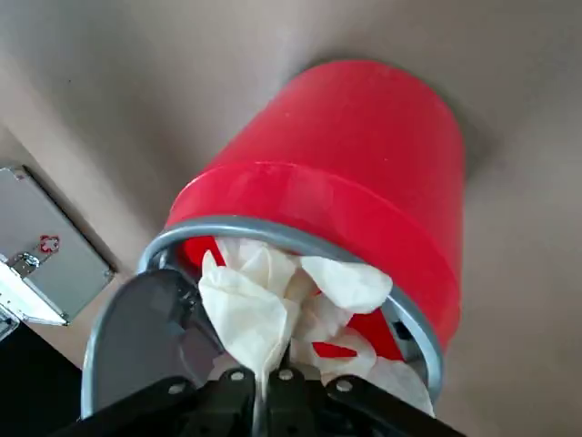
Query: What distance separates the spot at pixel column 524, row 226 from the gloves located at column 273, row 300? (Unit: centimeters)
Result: 29.0
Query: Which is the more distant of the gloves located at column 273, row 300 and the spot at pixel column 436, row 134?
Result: spot at pixel column 436, row 134
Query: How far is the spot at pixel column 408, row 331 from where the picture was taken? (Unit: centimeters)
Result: 15.2
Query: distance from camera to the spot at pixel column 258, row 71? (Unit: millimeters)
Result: 319
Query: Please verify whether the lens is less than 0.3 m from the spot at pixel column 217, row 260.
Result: yes
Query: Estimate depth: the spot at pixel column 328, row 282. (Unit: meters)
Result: 0.135
